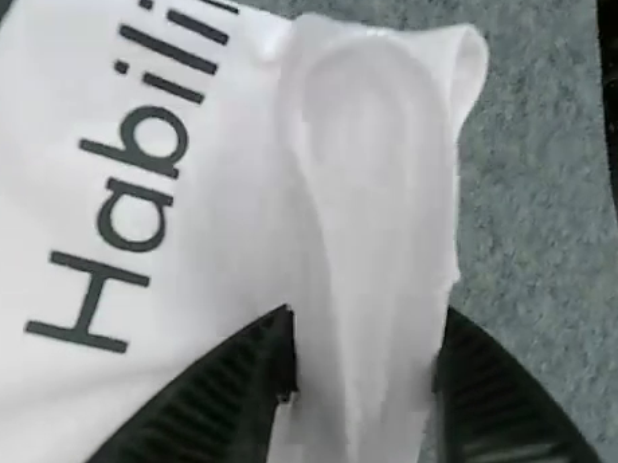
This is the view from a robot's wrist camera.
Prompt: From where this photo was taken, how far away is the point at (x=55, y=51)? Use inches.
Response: ~5.3 inches.

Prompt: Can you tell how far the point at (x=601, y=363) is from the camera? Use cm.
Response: ~28.9 centimetres.

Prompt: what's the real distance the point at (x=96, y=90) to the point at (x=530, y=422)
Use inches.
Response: ~4.4 inches.

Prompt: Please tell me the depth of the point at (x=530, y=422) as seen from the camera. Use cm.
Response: ~9.4 centimetres.

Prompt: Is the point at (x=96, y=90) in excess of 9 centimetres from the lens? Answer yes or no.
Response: Yes.

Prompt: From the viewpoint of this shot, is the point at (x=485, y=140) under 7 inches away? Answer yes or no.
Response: No.

